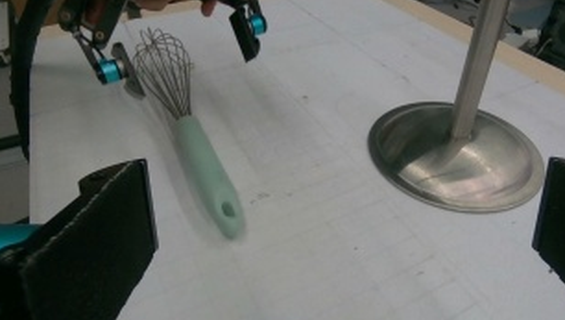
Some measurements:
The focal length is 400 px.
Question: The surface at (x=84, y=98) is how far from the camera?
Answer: 16.9 inches

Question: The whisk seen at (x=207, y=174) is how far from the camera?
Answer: 11.7 inches

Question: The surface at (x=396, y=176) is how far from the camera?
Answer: 12.5 inches

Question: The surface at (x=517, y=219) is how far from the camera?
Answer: 11.2 inches

